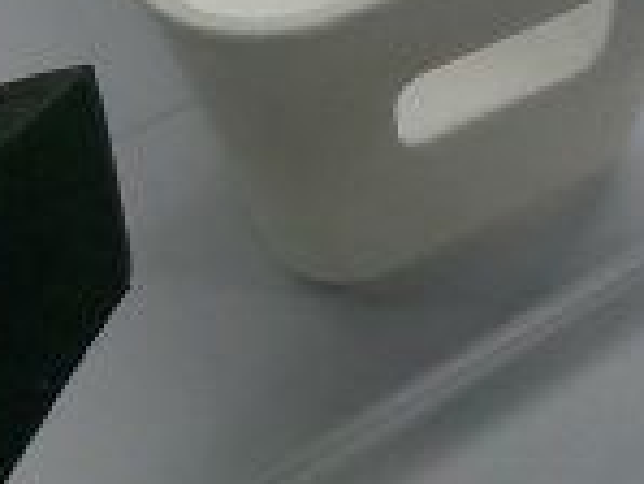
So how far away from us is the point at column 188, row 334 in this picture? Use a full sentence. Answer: The point at column 188, row 334 has a depth from the camera of 207 millimetres.
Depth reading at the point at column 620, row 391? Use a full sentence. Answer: The point at column 620, row 391 sits 186 millimetres from the camera.
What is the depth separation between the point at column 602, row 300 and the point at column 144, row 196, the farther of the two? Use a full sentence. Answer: Seen from the camera, the point at column 144, row 196 lies further off than the point at column 602, row 300 by about 30 millimetres.
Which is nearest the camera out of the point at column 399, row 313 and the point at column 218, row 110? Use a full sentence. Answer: From the camera's viewpoint, the closer of the point at column 399, row 313 and the point at column 218, row 110 is the point at column 218, row 110.
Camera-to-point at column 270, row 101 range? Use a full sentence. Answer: In camera coordinates, the point at column 270, row 101 has a depth of 136 millimetres.
